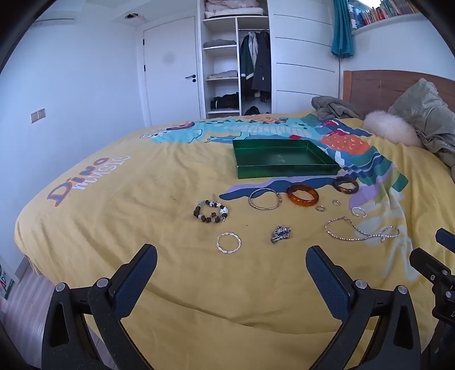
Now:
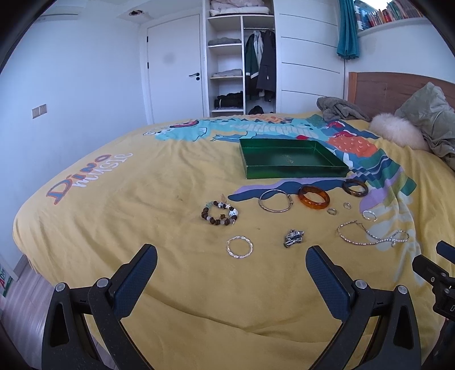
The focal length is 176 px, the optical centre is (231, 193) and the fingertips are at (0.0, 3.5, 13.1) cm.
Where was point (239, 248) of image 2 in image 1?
[228, 244]
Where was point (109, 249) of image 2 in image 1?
[108, 247]
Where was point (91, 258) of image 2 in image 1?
[90, 256]
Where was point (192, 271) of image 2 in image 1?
[184, 265]
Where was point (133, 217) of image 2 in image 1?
[130, 216]
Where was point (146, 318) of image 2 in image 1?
[139, 310]
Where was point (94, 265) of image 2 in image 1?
[93, 262]
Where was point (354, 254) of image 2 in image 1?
[342, 249]
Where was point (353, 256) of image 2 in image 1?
[341, 251]
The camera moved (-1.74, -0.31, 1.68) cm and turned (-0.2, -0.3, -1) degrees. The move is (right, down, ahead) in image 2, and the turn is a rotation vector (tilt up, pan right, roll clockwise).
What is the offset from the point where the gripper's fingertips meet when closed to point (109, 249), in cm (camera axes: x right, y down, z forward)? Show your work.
Same point in image 1: (108, 247)
Lens distortion: too large to triangulate
Depth by eye ~ 23.8 cm
Right of the camera ~ -21.1 cm
Down from the camera ~ 9.6 cm
From the fingertips = (right, down, depth) - fingertips = (-21.1, 9.6, 23.8) - (0.0, 3.5, 13.1) = (-21.1, 6.1, 10.7) cm
Between the fingers? no
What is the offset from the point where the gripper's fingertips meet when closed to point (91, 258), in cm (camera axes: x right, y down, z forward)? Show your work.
Same point in image 1: (90, 256)
Lens distortion: too large to triangulate
Depth by eye ~ 21.4 cm
Right of the camera ~ -24.2 cm
Down from the camera ~ 11.1 cm
From the fingertips = (right, down, depth) - fingertips = (-24.2, 11.1, 21.4) - (0.0, 3.5, 13.1) = (-24.2, 7.6, 8.3) cm
Between the fingers? no
